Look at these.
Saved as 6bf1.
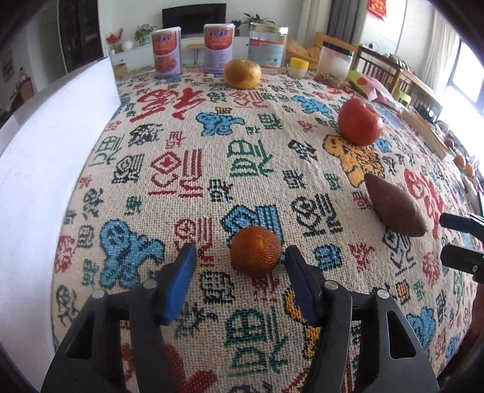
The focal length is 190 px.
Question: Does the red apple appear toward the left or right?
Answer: right

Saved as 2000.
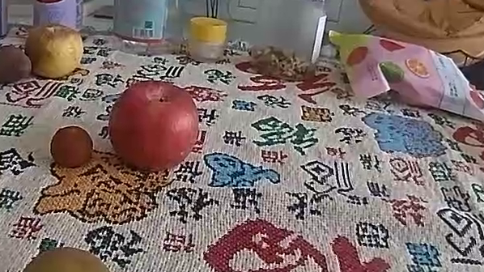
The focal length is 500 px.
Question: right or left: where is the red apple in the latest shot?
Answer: left

